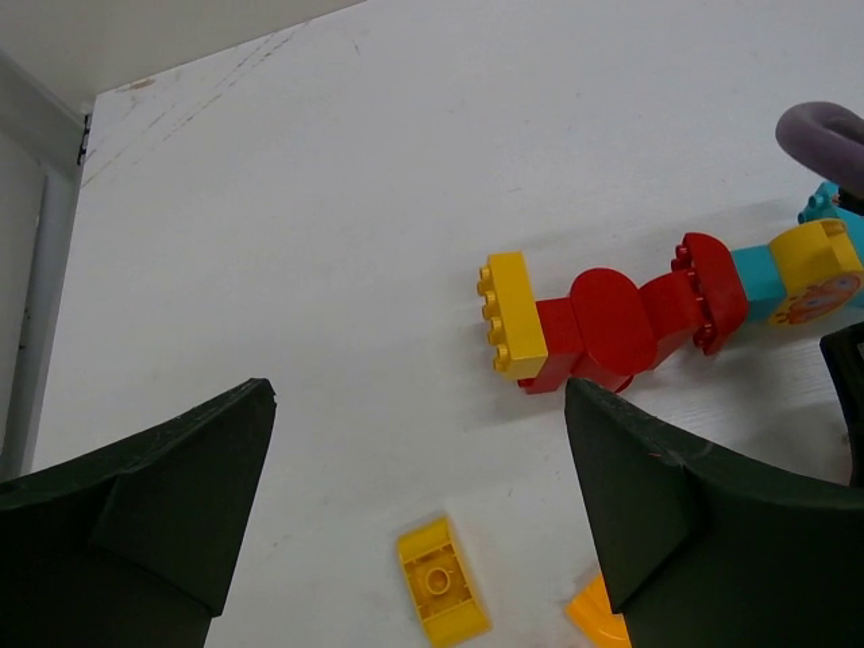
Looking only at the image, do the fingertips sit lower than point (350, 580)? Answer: No.
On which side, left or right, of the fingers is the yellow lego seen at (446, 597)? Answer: right
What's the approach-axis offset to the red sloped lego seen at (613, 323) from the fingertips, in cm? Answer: 9.4
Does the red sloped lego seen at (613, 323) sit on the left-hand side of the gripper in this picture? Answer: No.
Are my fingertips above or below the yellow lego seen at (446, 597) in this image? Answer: Above.
